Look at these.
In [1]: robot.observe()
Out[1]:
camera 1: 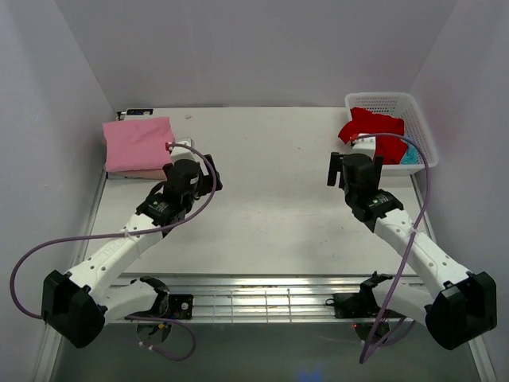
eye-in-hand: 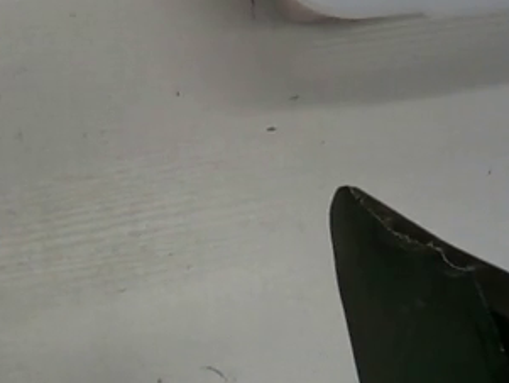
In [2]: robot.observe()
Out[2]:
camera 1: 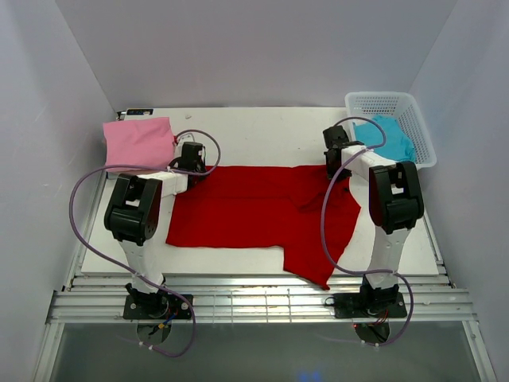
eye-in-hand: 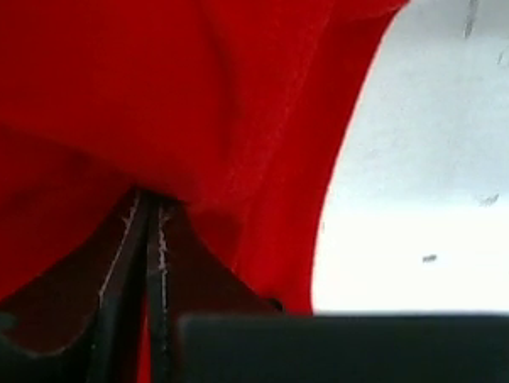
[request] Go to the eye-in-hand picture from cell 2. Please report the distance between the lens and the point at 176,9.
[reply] It's roughly 12.5 centimetres from the lens.
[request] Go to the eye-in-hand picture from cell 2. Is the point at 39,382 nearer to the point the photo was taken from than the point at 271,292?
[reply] yep
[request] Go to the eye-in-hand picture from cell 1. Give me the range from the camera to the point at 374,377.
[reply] The point at 374,377 sits about 12.6 centimetres away.
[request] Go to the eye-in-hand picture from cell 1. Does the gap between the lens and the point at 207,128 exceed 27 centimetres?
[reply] yep
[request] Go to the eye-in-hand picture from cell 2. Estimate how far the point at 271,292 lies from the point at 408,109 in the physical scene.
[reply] ~5.5 centimetres
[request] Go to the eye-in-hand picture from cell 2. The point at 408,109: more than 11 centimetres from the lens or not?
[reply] yep
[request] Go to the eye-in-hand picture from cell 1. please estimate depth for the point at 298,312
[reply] Estimated at 33.4 centimetres.
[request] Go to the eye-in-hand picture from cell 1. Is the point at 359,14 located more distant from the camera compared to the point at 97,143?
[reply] nope
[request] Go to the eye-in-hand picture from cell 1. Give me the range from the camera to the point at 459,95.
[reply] Maybe 37.1 centimetres.
